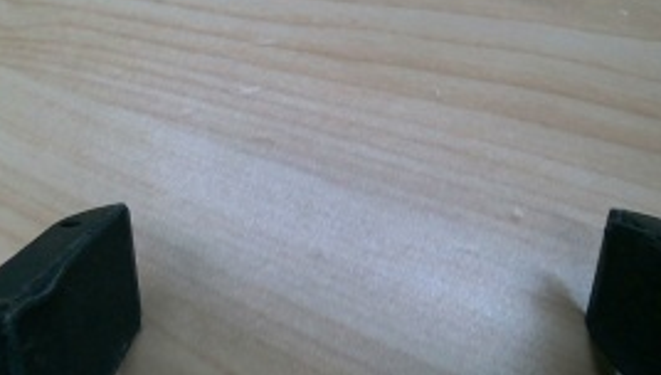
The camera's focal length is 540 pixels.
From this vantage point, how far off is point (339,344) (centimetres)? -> 9.6 cm
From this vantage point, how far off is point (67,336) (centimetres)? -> 6.7 cm
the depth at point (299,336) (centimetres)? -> 9.7 cm
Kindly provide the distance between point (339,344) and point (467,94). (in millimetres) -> 64 mm
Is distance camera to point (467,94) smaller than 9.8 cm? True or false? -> false
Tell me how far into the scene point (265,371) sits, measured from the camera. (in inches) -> 3.7 in
